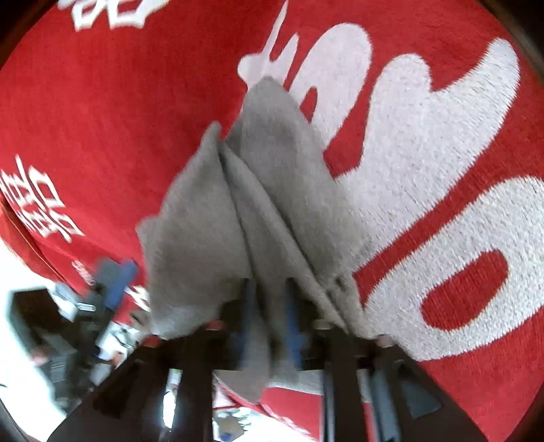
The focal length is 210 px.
Work out how far the surface at (162, 275) is from the camera's viewpoint. (Unit: centimetres) Tell me briefly.
Answer: The surface at (162, 275) sits 11.3 centimeters from the camera.
Estimate how far from the lens the surface at (205, 164) is. (Unit: centimetres) Tell me briefly.
Answer: The scene depth at the surface at (205, 164) is 13.9 centimeters.
How much further away from here is the surface at (242, 65) than the surface at (329, 192)? (Unit: centimetres) Use a full sentence.
Answer: Relative to the camera, the surface at (242, 65) is deeper than the surface at (329, 192) by 6.5 centimeters.
Looking at this photo, what's the depth of the surface at (124, 121)? (Unit: centimetres) Use a full sentence.
Answer: From the lens, the surface at (124, 121) is about 17.0 centimeters away.
So how far is the surface at (162, 275) from the surface at (123, 252)? (Unit: centimetres) Use a full sentence.
Answer: As the crow flies, the surface at (162, 275) to the surface at (123, 252) is 37.6 centimeters.
Find the depth of the surface at (199, 116). (Unit: centimetres) Tell me briefly.
Answer: The surface at (199, 116) sits 20.8 centimeters from the camera.
From this vantage point, how far off is the surface at (123, 252)? (Unit: centimetres) Use a full sentence.
Answer: Judging by eye, the surface at (123, 252) is 38.6 centimeters from the camera.
